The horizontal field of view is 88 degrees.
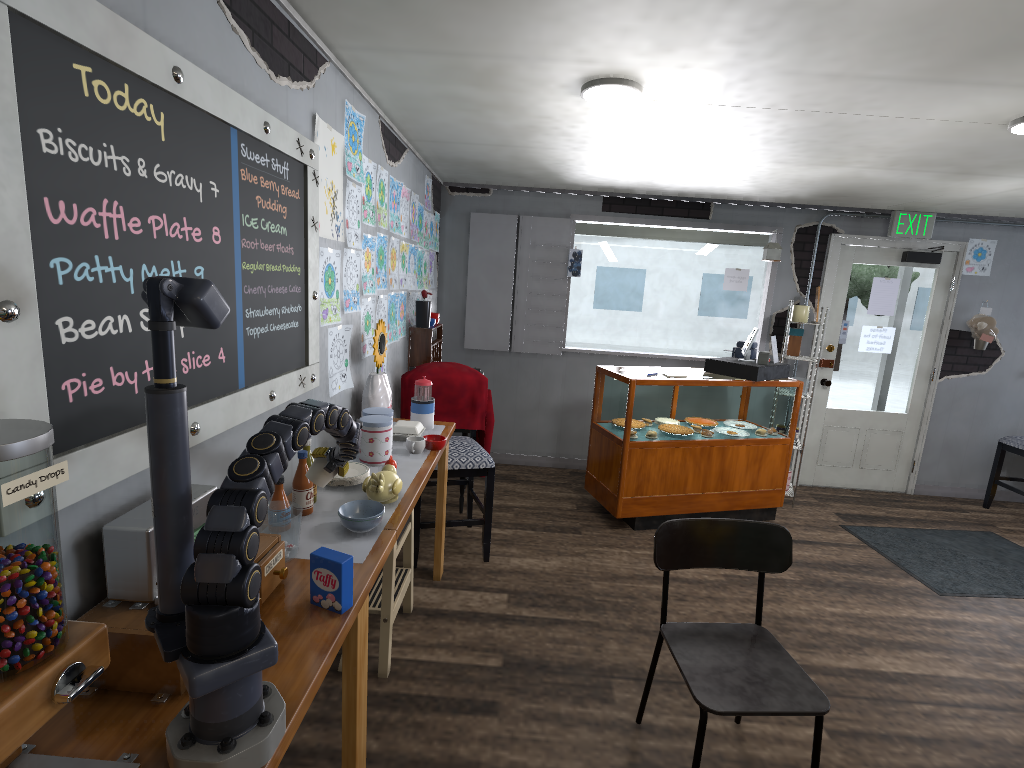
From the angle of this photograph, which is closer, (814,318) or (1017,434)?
(814,318)

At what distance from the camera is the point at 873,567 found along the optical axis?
10.653 ft

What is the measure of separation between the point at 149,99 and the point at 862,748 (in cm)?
285.9

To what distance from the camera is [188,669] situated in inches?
29.12

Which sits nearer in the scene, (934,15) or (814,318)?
(934,15)

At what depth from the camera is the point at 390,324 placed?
117.41 inches

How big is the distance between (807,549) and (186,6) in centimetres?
395.3

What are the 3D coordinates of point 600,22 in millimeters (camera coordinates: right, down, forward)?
(257, -1051, 1536)

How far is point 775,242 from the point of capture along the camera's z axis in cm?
423.2

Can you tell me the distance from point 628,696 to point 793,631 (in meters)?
1.026

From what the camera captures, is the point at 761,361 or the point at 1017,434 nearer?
the point at 761,361

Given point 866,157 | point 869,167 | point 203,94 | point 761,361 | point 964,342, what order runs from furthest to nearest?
point 964,342, point 761,361, point 869,167, point 866,157, point 203,94

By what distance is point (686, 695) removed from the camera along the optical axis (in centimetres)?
210.9

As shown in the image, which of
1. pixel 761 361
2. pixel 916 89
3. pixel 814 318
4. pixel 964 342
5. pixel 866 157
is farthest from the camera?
pixel 964 342

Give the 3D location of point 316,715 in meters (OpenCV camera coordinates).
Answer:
(-0.702, 1.190, 1.898)

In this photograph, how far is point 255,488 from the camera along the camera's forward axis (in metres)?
0.822

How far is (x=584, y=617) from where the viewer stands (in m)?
2.565

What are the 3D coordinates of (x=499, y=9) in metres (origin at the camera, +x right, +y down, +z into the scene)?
(-0.036, -1.063, 1.501)

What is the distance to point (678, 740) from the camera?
189.4 cm

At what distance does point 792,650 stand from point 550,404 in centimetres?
255.9

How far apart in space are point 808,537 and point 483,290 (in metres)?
3.000

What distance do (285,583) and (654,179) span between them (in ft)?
11.059

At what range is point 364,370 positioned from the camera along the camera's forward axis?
2564mm
